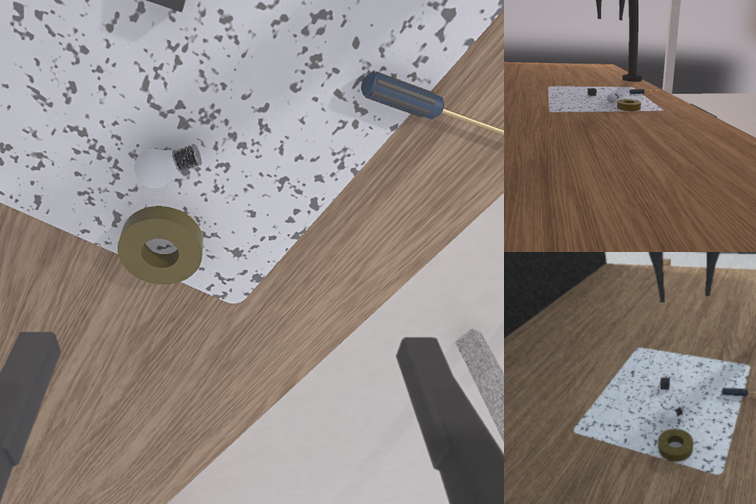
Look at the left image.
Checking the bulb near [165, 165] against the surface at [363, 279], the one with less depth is the bulb near [165, 165].
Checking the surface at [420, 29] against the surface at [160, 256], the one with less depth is the surface at [420, 29].
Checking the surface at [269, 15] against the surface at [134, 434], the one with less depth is the surface at [269, 15].
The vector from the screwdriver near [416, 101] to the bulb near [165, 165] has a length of 18.0 cm.
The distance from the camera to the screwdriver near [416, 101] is 32.1 cm.
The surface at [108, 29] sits 29.9 cm from the camera.
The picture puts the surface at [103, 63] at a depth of 31.2 cm.
